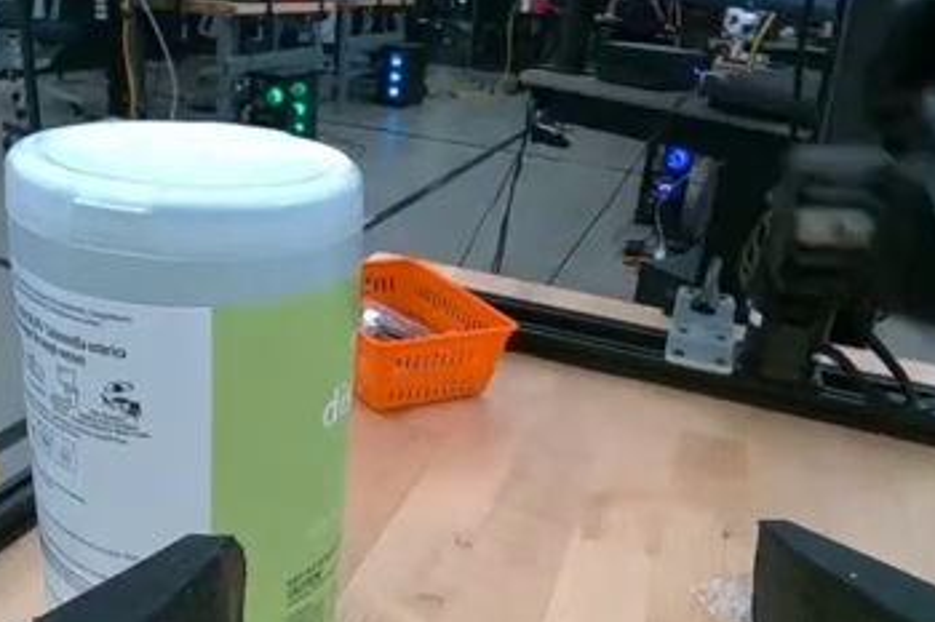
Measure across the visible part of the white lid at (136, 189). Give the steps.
Actual size ≈ 9.8 cm
Endpoints: (6, 189), (359, 189)
Size in pixels = 359 - 6 = 353 px
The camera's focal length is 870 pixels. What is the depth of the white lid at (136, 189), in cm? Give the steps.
Depth = focal length · actual size / size in pixels = 870 · 9.8 / 353 = 24.2 cm
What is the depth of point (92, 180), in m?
0.228
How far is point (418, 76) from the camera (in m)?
5.719
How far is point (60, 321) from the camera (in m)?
0.240
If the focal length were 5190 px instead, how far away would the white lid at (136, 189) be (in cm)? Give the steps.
Depth = focal length · actual size / size in pixels = 5190 · 9.8 / 353 = 144.1 cm
